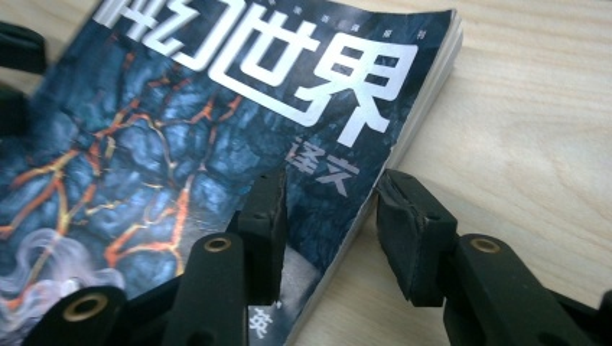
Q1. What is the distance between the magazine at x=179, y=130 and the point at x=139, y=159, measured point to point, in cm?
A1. 2.1cm

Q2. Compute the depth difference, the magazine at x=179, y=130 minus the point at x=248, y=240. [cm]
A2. 5.2cm

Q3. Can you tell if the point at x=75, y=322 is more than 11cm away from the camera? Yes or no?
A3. No

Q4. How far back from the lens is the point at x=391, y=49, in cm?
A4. 9.7cm

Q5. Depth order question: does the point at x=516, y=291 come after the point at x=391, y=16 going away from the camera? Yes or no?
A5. No

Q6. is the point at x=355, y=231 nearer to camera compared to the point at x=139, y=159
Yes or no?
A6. Yes

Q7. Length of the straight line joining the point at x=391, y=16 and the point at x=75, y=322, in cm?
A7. 11.1cm

